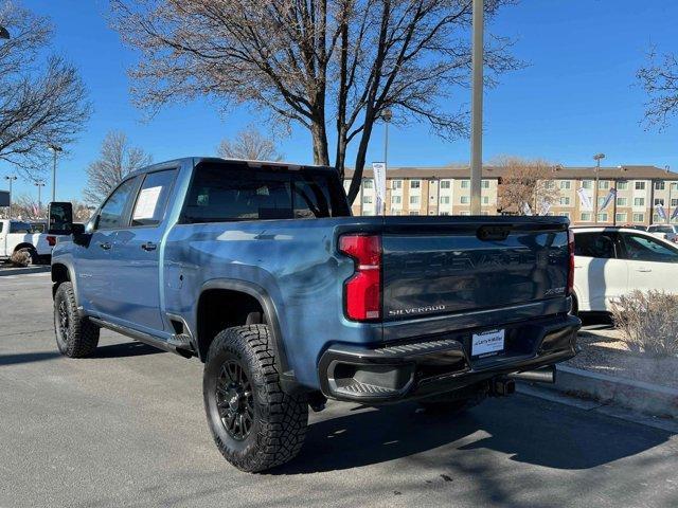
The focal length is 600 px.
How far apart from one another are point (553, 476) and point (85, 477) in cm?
292

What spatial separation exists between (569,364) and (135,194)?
15.2 ft

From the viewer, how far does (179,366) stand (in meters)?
6.69

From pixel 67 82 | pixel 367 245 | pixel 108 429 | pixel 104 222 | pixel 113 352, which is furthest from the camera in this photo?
pixel 67 82

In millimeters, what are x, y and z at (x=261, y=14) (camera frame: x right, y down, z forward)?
(-1292, -3982, 10008)

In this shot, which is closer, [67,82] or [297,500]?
[297,500]

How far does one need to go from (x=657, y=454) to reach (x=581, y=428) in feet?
2.06

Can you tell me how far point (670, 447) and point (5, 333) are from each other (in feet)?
27.3

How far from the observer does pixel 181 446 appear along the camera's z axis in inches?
169

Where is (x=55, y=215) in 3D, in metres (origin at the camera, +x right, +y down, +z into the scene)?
(-2.89, -0.39, 6.15)

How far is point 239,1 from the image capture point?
32.2 ft

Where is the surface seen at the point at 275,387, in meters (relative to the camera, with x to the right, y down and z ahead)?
(-0.37, 0.79, 3.57)

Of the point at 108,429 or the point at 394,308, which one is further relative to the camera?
the point at 108,429

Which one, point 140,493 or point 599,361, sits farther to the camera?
point 599,361

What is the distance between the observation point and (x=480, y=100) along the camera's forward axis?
7910mm

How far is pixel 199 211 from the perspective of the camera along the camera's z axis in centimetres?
491

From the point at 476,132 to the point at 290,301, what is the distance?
5.28 metres

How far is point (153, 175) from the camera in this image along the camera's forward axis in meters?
5.41

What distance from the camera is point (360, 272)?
10.1 feet

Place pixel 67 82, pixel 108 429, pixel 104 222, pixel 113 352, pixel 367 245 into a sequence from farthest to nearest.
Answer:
1. pixel 67 82
2. pixel 113 352
3. pixel 104 222
4. pixel 108 429
5. pixel 367 245

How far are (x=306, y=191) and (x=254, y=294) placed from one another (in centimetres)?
220

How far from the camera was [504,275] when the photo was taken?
3.70 m

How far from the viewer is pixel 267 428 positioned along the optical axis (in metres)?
3.57
